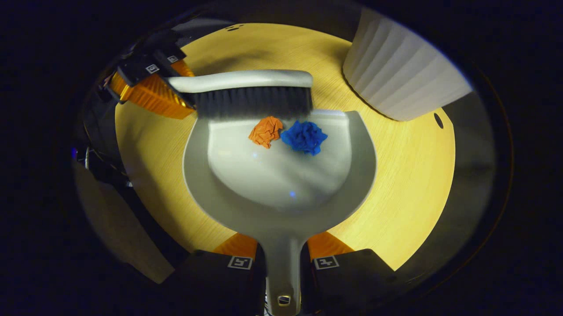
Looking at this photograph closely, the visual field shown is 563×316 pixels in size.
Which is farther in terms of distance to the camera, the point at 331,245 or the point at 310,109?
the point at 310,109

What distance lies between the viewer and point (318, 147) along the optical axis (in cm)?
16.1

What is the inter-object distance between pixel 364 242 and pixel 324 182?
12.5cm

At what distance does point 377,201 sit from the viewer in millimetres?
154

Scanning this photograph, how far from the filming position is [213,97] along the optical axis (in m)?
0.13

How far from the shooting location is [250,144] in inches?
6.68

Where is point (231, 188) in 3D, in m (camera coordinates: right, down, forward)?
(-0.062, 0.037, 0.158)

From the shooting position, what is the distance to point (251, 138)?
0.17 meters

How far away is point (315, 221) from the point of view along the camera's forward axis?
0.12m

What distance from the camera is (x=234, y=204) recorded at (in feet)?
0.47

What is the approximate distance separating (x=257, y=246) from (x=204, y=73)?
35.9cm

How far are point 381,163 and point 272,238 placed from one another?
0.578ft

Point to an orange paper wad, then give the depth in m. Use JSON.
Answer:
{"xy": [266, 131], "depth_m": 0.162}

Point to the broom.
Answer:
(246,83)

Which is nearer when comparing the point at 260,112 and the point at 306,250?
the point at 306,250

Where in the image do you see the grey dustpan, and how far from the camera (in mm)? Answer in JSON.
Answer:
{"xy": [281, 184], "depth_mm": 159}

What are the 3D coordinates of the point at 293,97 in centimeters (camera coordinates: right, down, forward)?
(1.2, -8.3, 14.4)

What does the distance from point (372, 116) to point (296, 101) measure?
131 millimetres

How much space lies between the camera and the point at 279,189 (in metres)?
0.16

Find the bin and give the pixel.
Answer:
[400,79]

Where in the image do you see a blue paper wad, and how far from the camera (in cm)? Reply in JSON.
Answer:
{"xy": [304, 137], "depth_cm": 15.6}
